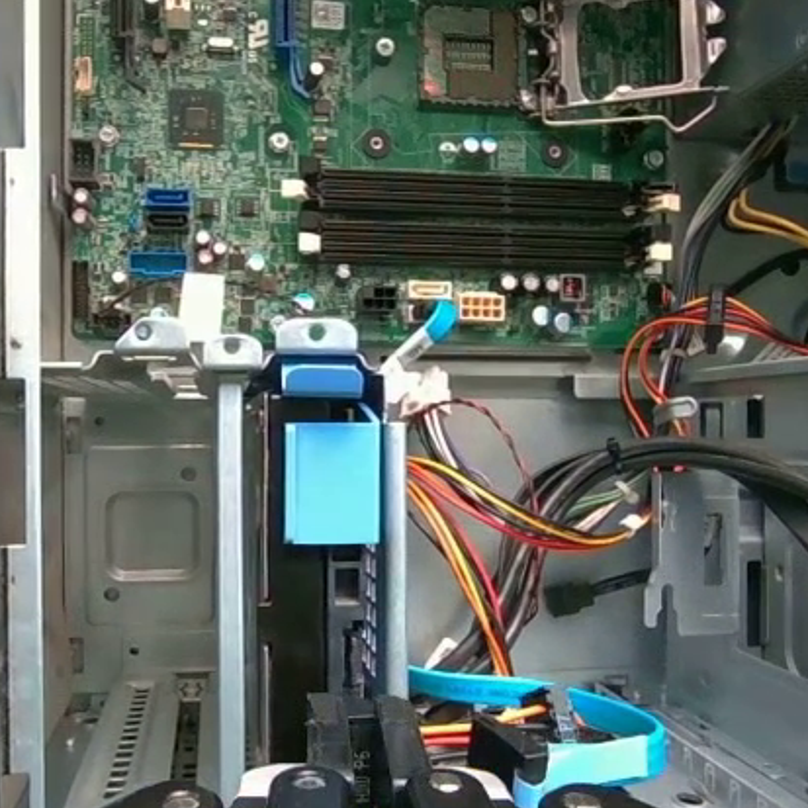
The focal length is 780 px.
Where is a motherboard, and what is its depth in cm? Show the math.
Location: (304, 139)
Endpoints: (67, 151), (664, 151)
Span in pixels = 664 - 67 = 597 px
Real span: about 24.7 cm
Depth = focal length * real span / span in pixels = 780 * 24.7 / 597 = 32.3 cm
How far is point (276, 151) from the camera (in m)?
0.308
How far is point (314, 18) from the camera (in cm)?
31.2
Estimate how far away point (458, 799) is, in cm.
10.6
